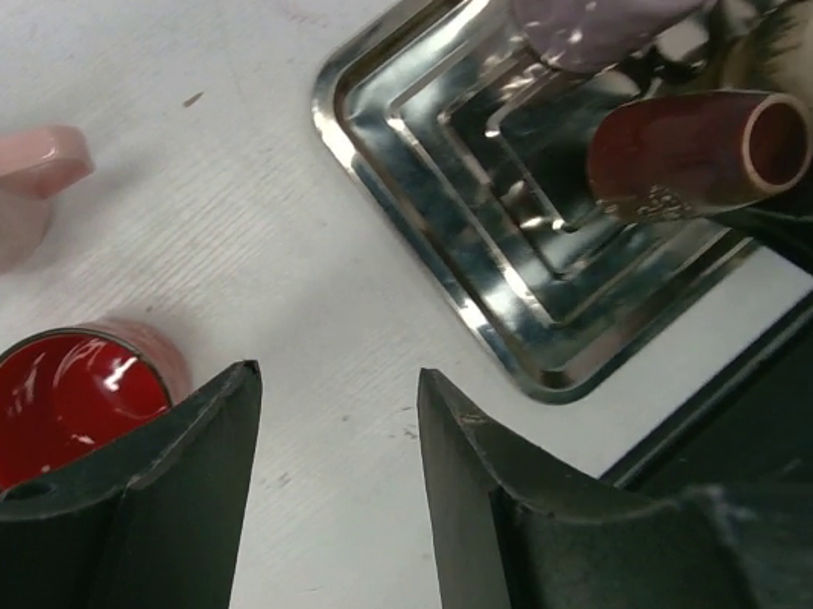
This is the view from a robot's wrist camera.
Input: Is a rightward move in the image the correct choice for getting from the red cup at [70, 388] to the dark red-brown mug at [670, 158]?
Output: yes
Input: Which arrow key, left or right, moves a cursor on this image from the red cup toward the dark red-brown mug?
Output: right
Input: If the robot must leave behind whichever item appears nearer the top of the photo, which of the dark red-brown mug or the red cup does it take?
Output: the red cup
